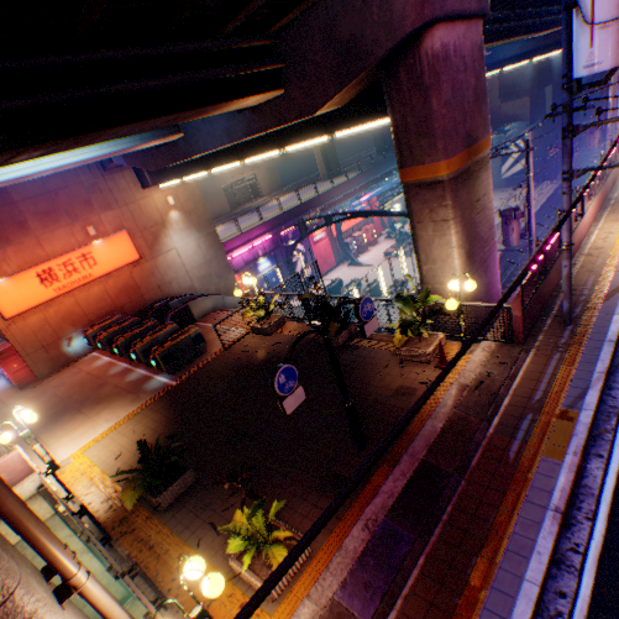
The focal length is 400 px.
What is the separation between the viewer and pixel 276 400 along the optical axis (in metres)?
11.6

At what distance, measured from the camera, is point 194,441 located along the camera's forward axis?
1102 cm

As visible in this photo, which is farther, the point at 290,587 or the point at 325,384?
the point at 325,384

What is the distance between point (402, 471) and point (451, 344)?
16.0 ft

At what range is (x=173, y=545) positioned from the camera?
8.00 metres

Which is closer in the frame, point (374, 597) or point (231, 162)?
point (374, 597)

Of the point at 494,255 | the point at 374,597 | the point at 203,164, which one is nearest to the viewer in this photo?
the point at 374,597

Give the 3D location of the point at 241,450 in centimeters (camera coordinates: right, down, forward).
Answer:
(-176, 369, 1008)

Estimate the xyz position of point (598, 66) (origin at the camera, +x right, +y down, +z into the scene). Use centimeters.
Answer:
(537, -447, 749)

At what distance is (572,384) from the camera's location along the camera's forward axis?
888 centimetres

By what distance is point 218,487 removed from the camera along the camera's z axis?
9.14m

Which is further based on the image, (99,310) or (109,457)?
(99,310)

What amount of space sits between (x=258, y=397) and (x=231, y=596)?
5.90m

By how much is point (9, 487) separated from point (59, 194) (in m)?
18.1

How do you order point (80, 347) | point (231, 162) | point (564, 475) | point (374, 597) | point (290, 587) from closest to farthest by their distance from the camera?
point (374, 597) → point (290, 587) → point (564, 475) → point (231, 162) → point (80, 347)

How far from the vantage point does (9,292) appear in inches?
700

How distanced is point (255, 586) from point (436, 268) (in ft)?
30.4

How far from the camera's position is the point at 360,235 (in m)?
41.3

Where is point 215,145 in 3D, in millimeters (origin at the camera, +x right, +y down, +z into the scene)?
(-3260, -5663, 14411)

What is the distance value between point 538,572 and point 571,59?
9.81m

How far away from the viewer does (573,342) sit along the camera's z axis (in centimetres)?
1019

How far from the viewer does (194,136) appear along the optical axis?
14.9 meters

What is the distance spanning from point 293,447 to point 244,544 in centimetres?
317
